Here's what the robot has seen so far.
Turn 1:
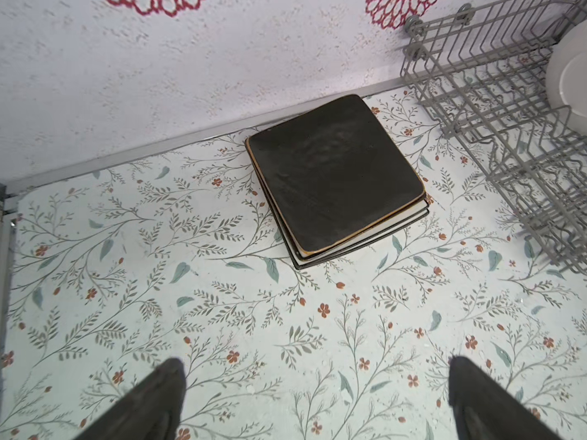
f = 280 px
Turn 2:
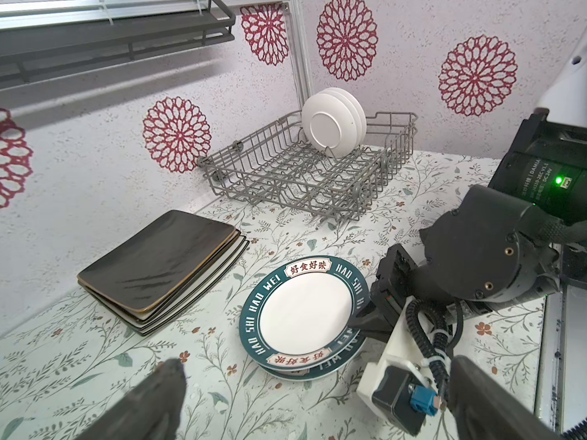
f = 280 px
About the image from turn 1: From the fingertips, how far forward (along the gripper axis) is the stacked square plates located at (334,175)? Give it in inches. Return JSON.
{"answer_in": 12.9}

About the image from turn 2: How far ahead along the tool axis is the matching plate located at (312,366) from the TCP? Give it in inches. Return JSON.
{"answer_in": 6.1}

